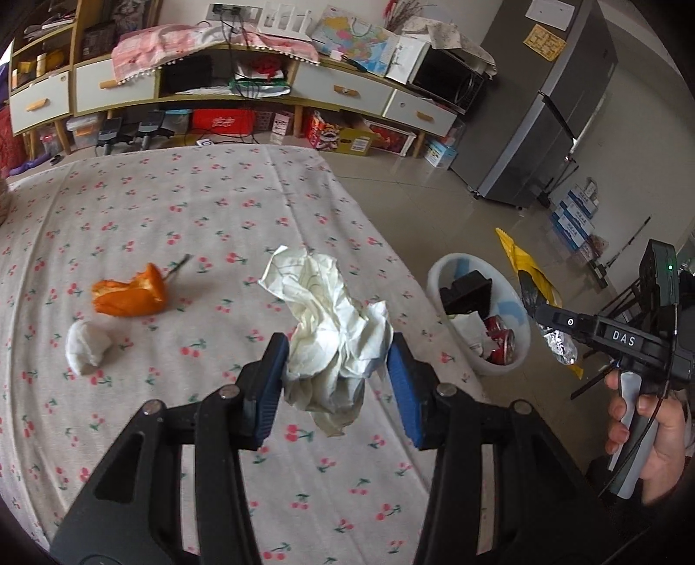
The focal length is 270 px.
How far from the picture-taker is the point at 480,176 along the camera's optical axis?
1373 millimetres

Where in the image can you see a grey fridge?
(544, 109)

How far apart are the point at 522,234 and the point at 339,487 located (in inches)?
71.39

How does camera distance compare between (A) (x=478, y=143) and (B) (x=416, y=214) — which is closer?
(B) (x=416, y=214)

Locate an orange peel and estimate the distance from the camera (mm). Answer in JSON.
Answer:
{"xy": [129, 296], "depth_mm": 148}

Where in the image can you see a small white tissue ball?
(87, 348)

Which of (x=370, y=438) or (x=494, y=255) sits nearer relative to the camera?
(x=370, y=438)

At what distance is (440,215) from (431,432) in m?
1.17

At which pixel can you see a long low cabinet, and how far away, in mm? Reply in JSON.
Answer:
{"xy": [319, 83], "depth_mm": 901}

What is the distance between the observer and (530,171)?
1340 millimetres

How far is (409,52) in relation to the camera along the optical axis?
90.5 cm

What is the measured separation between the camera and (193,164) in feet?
0.93

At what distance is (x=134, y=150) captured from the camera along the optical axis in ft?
2.38

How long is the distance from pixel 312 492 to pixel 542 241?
2115 millimetres

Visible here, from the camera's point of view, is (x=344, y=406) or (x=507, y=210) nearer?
(x=344, y=406)

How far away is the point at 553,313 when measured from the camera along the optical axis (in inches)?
6.66

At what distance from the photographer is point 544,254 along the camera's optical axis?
139.3 centimetres

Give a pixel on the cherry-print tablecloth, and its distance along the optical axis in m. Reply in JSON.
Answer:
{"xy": [174, 217], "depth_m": 0.225}

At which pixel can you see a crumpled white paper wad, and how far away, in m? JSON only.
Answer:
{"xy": [331, 322], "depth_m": 0.110}

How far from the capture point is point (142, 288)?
155mm

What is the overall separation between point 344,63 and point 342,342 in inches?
48.23

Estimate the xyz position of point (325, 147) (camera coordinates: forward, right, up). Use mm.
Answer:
(1105, -48, 564)

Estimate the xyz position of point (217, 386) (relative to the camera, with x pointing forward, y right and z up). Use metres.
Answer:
(0.154, -0.078, -0.074)
